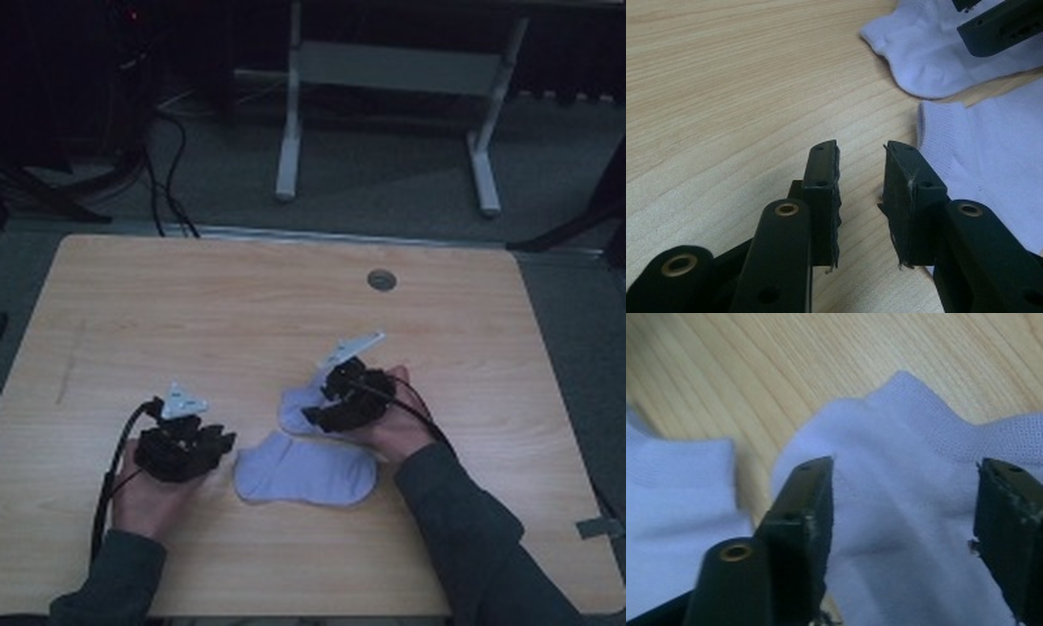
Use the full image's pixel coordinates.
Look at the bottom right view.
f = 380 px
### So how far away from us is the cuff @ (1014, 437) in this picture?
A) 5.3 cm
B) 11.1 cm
B

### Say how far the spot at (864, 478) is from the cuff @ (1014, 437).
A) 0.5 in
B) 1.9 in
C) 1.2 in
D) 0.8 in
B

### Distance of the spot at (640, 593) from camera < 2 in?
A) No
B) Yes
A

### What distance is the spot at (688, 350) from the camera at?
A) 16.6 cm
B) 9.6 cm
A

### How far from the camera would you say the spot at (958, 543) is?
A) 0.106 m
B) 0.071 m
A

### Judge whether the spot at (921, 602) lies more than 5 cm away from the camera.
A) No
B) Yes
B

